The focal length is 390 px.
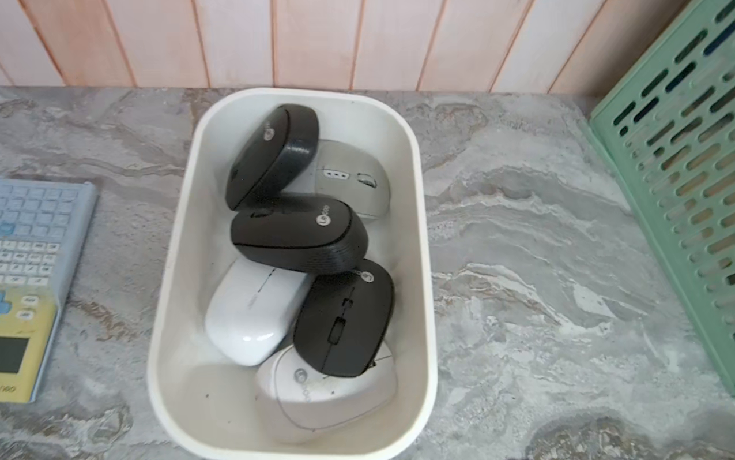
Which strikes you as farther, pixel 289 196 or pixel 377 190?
pixel 377 190

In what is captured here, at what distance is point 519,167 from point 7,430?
1.472ft

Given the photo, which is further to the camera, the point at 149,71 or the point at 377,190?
the point at 149,71

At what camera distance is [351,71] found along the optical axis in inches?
15.18

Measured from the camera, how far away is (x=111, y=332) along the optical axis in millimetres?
259

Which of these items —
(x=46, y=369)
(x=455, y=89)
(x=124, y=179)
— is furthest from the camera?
(x=455, y=89)

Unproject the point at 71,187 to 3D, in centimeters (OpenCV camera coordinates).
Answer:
(-24.0, -3.2, 28.8)

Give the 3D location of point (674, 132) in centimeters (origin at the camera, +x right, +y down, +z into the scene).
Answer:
(24.3, -7.2, 35.3)

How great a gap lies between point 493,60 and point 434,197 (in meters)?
0.144

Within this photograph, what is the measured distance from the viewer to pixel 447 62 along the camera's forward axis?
39.5cm

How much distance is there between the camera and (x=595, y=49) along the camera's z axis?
41.1 cm

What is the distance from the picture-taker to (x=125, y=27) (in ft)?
1.045

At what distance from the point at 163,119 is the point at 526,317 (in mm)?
356

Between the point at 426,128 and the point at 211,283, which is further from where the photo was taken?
the point at 426,128

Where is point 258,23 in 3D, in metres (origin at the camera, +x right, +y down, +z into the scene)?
(-0.096, -0.165, 0.335)

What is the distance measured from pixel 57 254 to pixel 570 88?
49.7 centimetres

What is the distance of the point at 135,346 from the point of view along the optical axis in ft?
0.848

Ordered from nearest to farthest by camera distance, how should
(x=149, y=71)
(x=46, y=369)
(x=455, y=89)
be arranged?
(x=46, y=369), (x=149, y=71), (x=455, y=89)

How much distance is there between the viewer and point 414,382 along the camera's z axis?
9.37 inches

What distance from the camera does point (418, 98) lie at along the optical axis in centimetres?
41.1

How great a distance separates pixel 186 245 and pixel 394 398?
0.551ft

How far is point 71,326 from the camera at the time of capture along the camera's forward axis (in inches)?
10.04

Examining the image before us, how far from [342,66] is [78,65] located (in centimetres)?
24.6
